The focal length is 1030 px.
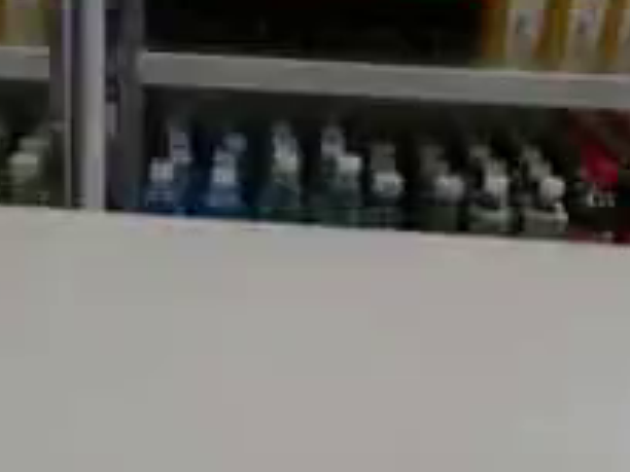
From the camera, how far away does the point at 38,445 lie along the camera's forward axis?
401 millimetres

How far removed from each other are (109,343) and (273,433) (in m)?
0.10

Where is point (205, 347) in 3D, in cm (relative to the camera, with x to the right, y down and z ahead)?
(-5.4, 5.4, 49.0)

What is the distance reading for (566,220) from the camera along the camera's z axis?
1.40m

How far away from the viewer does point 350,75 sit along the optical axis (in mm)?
1301

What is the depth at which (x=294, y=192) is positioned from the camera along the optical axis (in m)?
1.36

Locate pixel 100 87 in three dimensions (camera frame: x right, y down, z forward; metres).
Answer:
(-0.263, -0.176, 1.249)

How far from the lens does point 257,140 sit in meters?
1.50

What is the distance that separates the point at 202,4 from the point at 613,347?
907mm

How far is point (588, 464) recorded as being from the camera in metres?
0.43

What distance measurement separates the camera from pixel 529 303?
570 millimetres

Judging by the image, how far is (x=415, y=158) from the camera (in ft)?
4.90

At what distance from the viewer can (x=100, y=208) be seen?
1.30 meters

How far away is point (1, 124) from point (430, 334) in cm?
107.1

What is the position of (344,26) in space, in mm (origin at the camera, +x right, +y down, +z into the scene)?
(33, -261, 1340)
